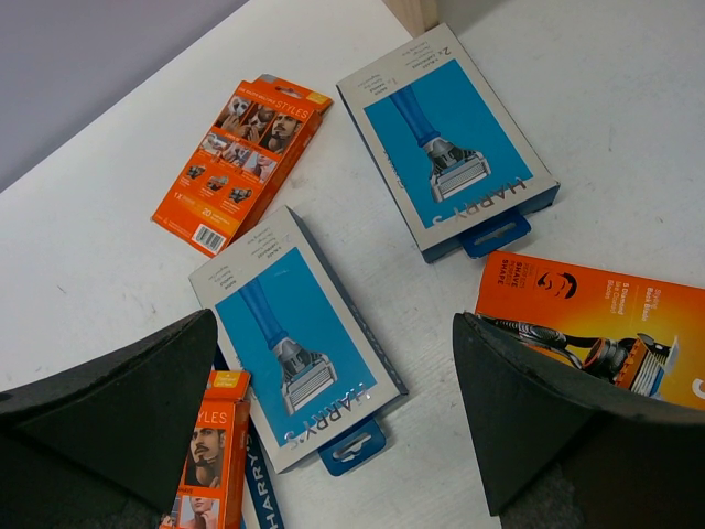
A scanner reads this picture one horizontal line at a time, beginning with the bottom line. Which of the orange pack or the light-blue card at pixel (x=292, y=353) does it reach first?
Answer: the light-blue card
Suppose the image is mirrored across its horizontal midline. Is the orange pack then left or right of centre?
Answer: left
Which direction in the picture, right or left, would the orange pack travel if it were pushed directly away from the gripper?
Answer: left
